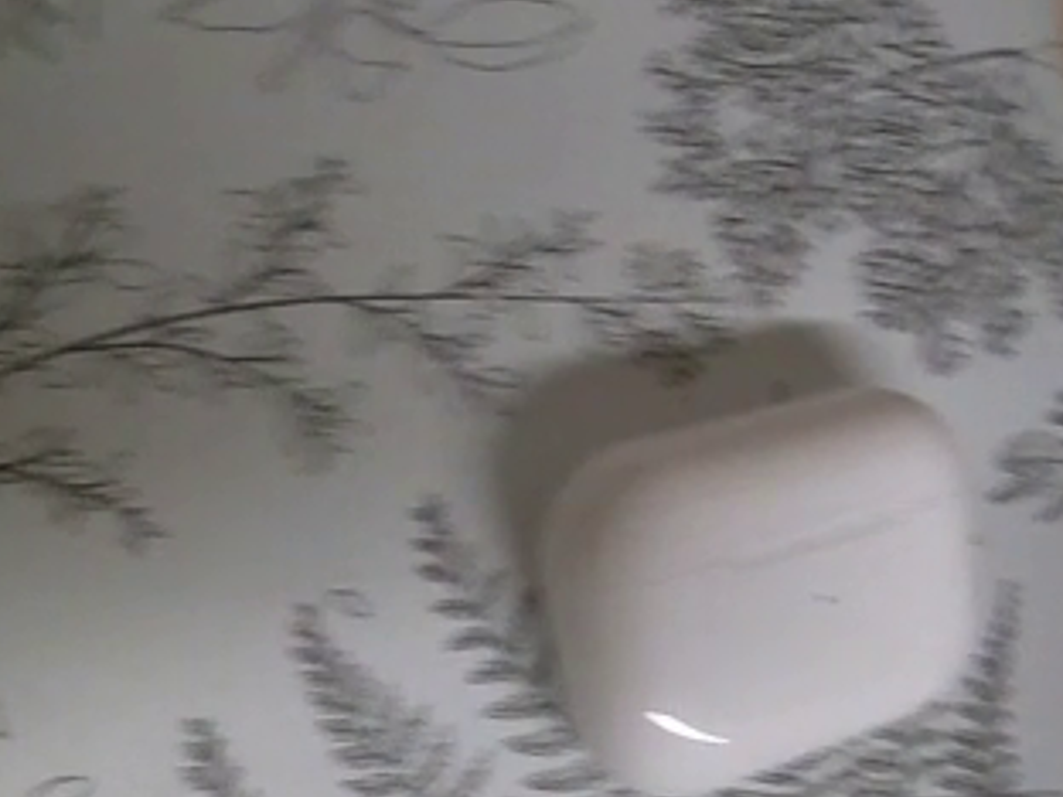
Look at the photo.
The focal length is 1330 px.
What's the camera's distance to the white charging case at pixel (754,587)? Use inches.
Around 6.1 in.

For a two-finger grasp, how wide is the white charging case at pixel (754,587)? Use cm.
Around 5.7 cm.

